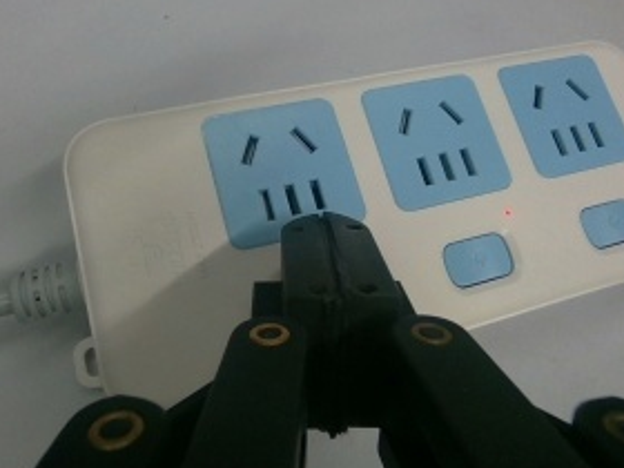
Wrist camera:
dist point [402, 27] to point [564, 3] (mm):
71
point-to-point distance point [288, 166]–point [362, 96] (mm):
29
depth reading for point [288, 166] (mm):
118
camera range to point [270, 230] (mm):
113
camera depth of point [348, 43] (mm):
167
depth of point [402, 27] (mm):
174
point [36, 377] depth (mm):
122
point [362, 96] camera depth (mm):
127
